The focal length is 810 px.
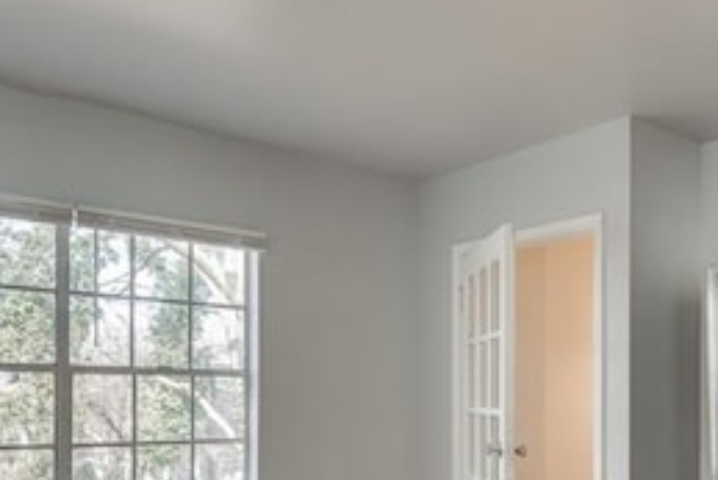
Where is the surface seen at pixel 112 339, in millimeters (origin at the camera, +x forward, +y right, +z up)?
(3772, -1011, -452)

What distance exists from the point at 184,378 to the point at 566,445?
2.10 m

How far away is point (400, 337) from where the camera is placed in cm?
449

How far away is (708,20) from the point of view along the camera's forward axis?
2.54 metres

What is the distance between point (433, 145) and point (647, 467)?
183 centimetres

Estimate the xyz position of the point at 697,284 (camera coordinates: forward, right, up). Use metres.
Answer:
(3.54, 1.55, -0.19)

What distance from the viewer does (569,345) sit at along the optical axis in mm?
4577

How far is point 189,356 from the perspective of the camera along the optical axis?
3.93 metres

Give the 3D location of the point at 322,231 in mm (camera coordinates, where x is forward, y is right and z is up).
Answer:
(4323, -152, 24)

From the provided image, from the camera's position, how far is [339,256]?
14.3 ft

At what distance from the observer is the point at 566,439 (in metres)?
4.47

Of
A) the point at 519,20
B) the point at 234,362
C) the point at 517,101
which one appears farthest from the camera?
the point at 234,362

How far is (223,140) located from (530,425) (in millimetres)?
2094

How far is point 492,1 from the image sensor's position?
8.46 feet

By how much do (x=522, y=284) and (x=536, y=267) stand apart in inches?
5.7

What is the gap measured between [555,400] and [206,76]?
8.05 feet

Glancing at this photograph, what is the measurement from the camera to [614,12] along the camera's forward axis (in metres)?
2.56

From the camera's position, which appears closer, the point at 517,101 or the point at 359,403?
the point at 517,101

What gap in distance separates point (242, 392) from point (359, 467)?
72 cm

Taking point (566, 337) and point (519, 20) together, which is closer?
point (519, 20)

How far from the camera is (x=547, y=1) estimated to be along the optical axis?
2541 mm

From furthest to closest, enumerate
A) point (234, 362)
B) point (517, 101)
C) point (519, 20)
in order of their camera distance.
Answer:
point (234, 362), point (517, 101), point (519, 20)

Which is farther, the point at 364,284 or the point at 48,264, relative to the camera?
the point at 364,284
